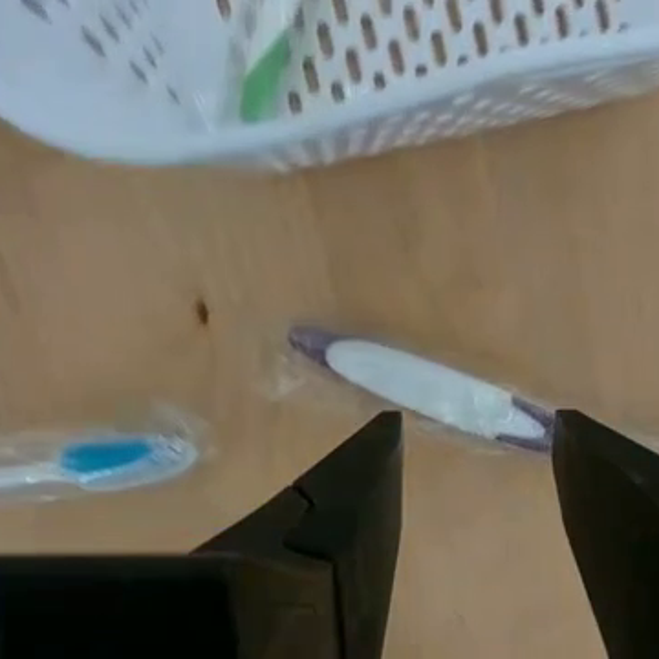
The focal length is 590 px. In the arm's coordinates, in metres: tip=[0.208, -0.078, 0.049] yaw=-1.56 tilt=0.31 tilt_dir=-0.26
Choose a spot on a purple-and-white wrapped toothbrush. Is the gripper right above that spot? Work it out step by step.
Purple-and-white wrapped toothbrush: pixel (420, 388)
Spot straight below the gripper: (443, 393)
Offset right in the picture ≈ -0.006 m
Offset up in the picture ≈ 0.002 m
Picture right, in the arm's axes = (cos(yaw), sin(yaw)) = (cos(-1.56), sin(-1.56)) = (0.011, -1.000)
Picture up, in the arm's axes = (-sin(yaw), cos(yaw)) = (1.000, 0.011)
Move = offset right · picture right + offset up · picture up = -0.006 · (0.011, -1.000) + 0.002 · (1.000, 0.011) = (0.002, 0.006) m
Goal = tip + move = (0.208, -0.078) + (0.002, 0.006) = (0.210, -0.072) m
Distance to move = √(0.002² + 0.006²) = 0.006 m
Lined up (within 0.02 m)? 0.006 < 0.02, so yes
